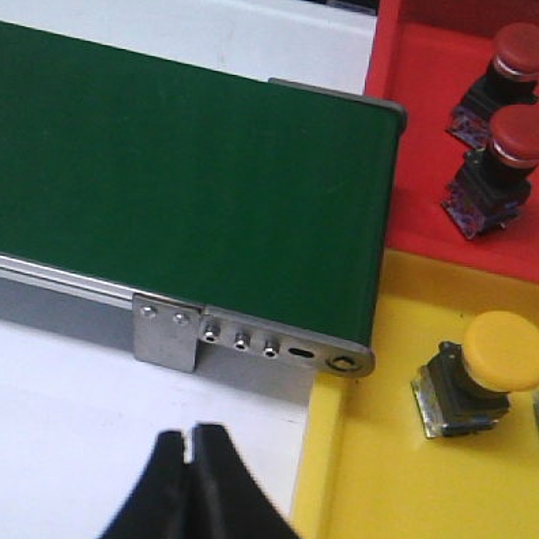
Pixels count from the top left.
Question: Given the fingertips' 16 centimeters straight-line range, does the yellow button @ x=508, y=357 lie out of range? Format: JSON
Answer: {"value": true}

Question: Does the red button @ x=528, y=51 have to shift right or left so it's in the horizontal middle of the photo? Format: JSON
Answer: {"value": "left"}

Question: Would the gripper's fingertips need to travel 10 centimeters or less in a straight line to reach the yellow tray @ x=489, y=534? Format: JSON
Answer: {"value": false}

Question: The red button @ x=528, y=51 stays where it is. Does the yellow button @ x=508, y=357 need to move up or down in the image to get there? Format: JSON
Answer: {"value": "up"}

